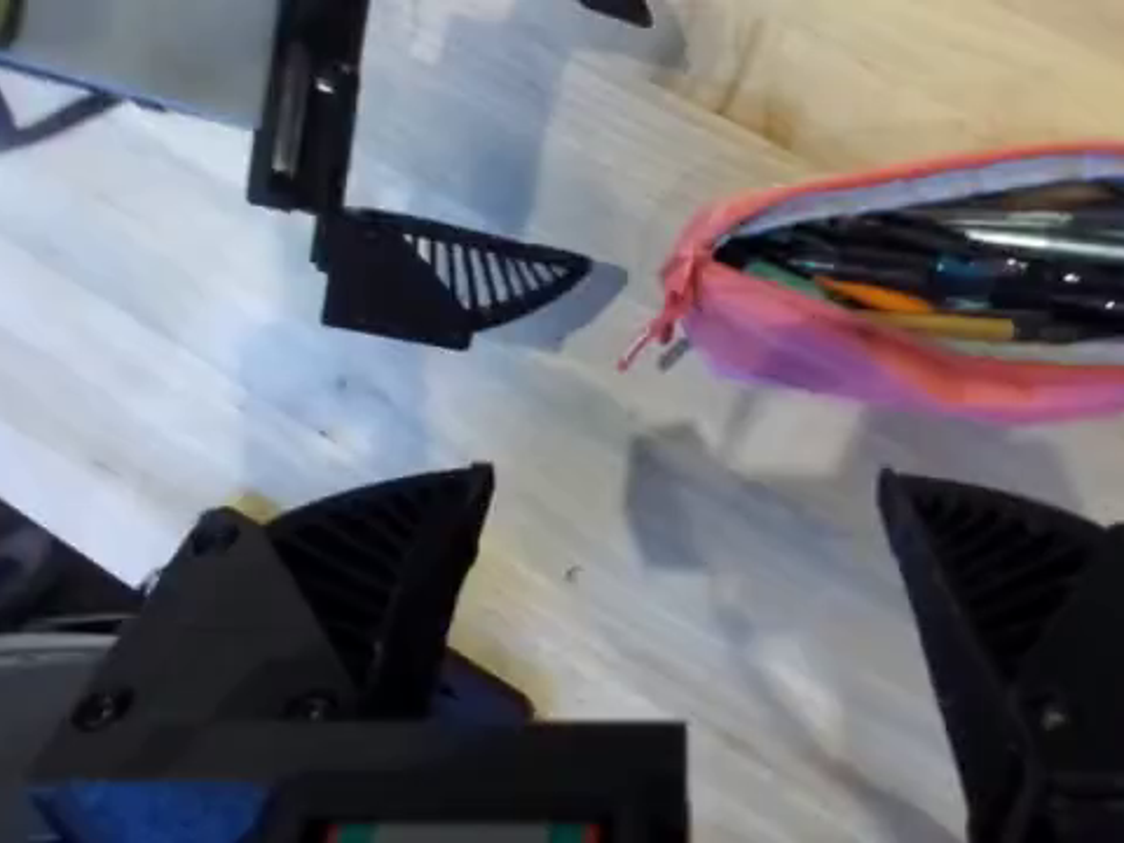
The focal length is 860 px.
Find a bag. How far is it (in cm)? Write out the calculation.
Pixel: (783, 338)
Opposite edges: (961, 158), (974, 417)
Size in the image = sqrt((974 - 961)**2 + (417 - 158)**2) = 259 px
Real size ~ 8.9 cm
Distance from the camera = focal length * real size / size in the image = 860 * 8.9 / 259 = 29.6 cm
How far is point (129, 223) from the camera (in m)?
0.45
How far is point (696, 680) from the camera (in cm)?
40.2
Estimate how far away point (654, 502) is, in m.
0.40
